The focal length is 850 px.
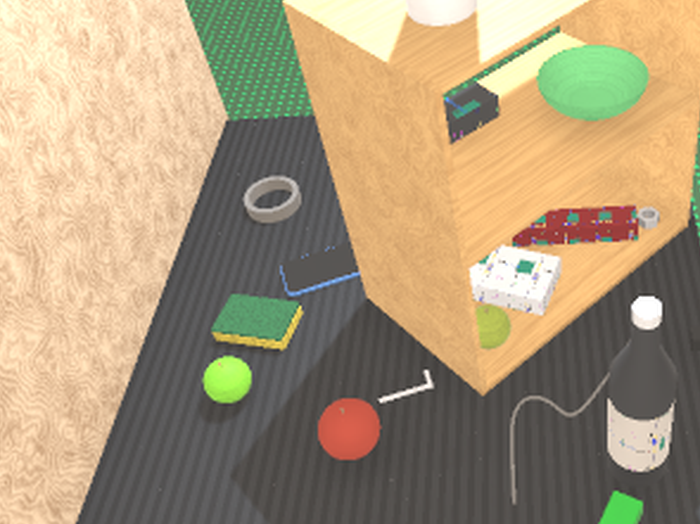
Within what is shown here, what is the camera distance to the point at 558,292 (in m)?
1.250

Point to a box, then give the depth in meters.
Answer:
(516,278), 1.239 meters

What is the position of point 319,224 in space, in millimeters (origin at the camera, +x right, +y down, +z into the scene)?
(-50, -65, 1475)

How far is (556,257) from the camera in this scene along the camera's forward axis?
125.2 centimetres

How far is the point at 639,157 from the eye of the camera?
4.249ft

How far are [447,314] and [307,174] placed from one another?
0.560 m

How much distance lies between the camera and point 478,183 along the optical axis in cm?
108.0

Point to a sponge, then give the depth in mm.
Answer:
[257,321], 1313 mm

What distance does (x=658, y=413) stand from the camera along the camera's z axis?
907mm

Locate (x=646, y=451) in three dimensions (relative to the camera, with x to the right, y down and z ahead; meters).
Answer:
(0.344, 0.223, 0.960)

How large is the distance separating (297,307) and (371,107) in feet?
1.488

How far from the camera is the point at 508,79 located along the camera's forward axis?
4.022 feet

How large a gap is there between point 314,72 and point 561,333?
511 mm

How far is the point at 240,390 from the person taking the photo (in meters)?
1.221

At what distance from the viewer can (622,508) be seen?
976mm
